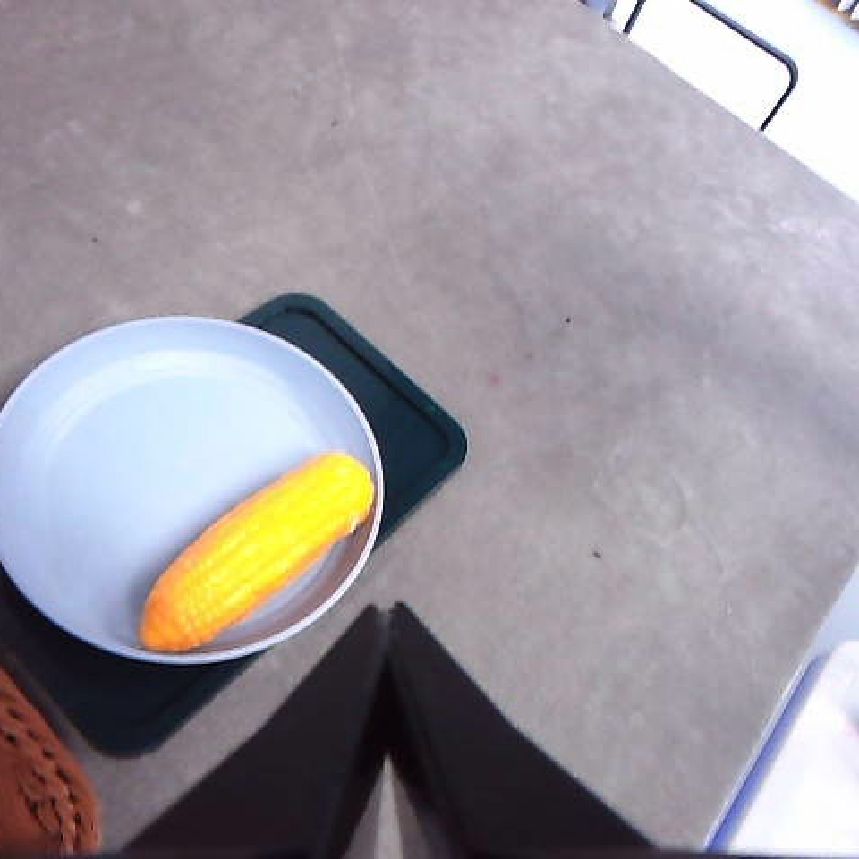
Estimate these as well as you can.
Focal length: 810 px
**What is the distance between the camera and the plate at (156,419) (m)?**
0.470m.

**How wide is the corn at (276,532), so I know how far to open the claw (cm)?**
4.6cm.

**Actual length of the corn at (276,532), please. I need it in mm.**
140mm.

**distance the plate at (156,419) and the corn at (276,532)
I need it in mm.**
117mm.

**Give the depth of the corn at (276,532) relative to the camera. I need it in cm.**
40.4cm.

